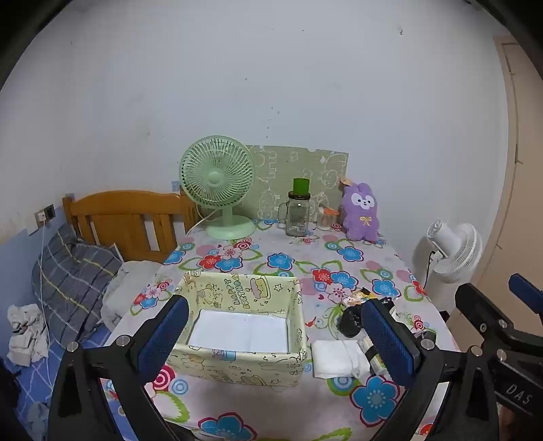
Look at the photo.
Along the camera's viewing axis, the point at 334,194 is 0.770 metres out.
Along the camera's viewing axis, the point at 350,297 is 0.400 metres out.
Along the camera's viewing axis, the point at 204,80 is 0.579 metres out.
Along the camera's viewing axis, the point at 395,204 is 0.768 metres out.
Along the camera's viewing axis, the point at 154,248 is 0.891 metres out.
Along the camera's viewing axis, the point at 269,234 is 0.705 metres out.
